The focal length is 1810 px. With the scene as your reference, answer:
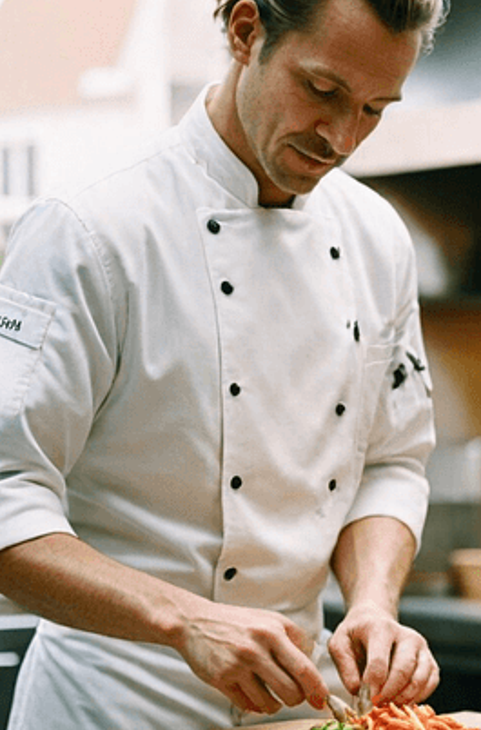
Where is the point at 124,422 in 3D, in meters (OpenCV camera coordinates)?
(-0.15, 0.07, 2.33)

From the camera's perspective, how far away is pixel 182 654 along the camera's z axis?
2.08m

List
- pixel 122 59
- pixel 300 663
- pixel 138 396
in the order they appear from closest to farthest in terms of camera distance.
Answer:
pixel 300 663 → pixel 138 396 → pixel 122 59

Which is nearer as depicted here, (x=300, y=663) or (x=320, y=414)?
(x=300, y=663)

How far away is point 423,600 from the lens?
14.0ft

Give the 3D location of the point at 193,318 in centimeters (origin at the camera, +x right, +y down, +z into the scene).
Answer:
(-6, -6, 238)

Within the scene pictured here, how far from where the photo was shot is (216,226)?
7.97ft

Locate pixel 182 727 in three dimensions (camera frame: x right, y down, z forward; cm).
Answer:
(-8, 47, 234)

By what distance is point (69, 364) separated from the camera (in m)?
2.26

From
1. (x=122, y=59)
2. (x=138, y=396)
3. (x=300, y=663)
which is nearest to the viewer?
(x=300, y=663)

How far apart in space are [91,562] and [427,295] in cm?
250

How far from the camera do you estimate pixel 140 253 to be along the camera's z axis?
7.76ft

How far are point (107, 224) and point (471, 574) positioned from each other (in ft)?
7.16

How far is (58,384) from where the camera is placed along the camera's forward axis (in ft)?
7.35

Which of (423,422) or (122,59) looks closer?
(423,422)

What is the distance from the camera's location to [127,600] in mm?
2123

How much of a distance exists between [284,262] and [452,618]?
5.57ft

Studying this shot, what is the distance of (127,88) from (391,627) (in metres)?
2.58

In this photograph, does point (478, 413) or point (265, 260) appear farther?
point (478, 413)

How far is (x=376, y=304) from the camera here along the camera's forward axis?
8.56 feet

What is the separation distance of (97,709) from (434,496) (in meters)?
2.25

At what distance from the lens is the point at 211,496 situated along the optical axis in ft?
7.78

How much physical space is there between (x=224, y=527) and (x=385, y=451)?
14.4 inches
